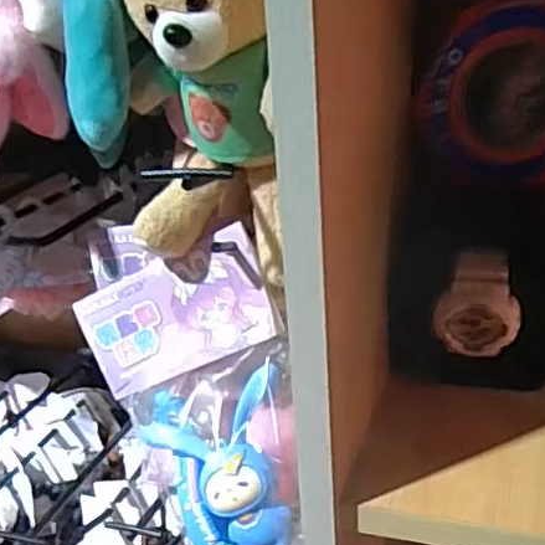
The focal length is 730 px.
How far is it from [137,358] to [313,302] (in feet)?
0.524

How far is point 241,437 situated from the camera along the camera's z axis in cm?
36.1

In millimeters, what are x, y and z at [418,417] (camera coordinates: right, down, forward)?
(76, 77, 380)

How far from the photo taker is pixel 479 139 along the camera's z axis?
1.390 feet

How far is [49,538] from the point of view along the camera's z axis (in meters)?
0.576

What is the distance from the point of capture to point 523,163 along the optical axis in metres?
0.417

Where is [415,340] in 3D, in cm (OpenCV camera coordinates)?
(8.0, 4.1, 41.9)

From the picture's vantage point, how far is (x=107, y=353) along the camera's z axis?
0.405 meters

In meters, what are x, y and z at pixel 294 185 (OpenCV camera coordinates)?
(0.007, -0.028, 0.261)

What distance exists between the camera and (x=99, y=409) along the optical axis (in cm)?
67.9

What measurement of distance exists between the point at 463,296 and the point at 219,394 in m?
0.135

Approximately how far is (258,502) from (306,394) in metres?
0.095

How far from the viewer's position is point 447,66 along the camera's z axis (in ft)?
1.363

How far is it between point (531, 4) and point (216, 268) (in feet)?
0.671

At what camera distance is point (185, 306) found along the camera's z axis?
39.0cm

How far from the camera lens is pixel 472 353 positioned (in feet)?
1.311

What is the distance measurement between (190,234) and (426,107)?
0.150m

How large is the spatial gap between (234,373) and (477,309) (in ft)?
0.427
